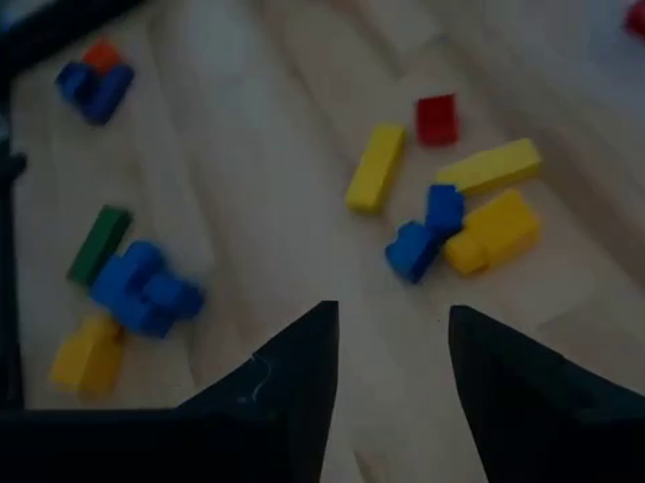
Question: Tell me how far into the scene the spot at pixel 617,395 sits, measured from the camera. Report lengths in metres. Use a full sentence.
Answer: The spot at pixel 617,395 sits 0.059 metres from the camera.

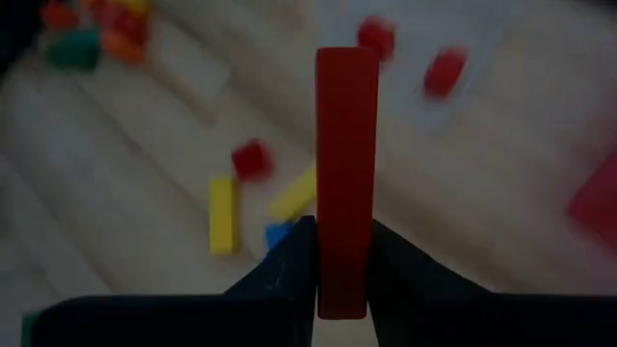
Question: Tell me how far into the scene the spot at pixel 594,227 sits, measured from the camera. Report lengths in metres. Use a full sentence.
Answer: The spot at pixel 594,227 sits 0.243 metres from the camera.

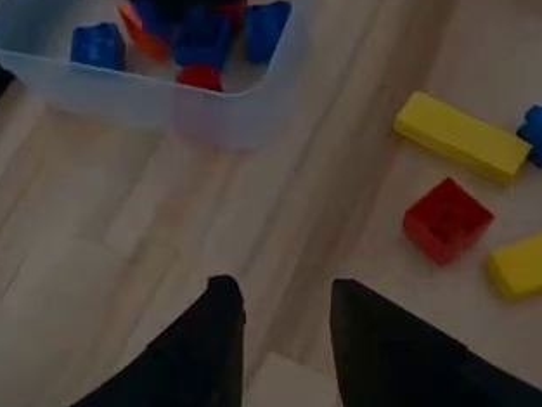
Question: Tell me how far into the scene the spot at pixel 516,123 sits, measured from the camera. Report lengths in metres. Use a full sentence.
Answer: The spot at pixel 516,123 sits 0.338 metres from the camera.

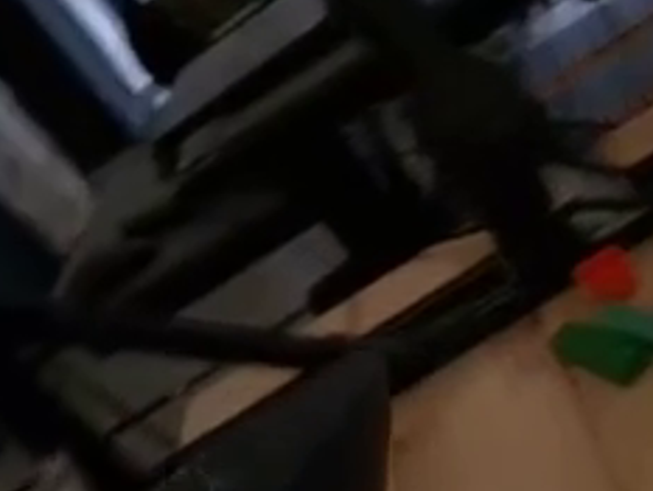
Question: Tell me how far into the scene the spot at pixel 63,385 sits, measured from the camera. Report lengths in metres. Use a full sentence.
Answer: The spot at pixel 63,385 sits 0.691 metres from the camera.

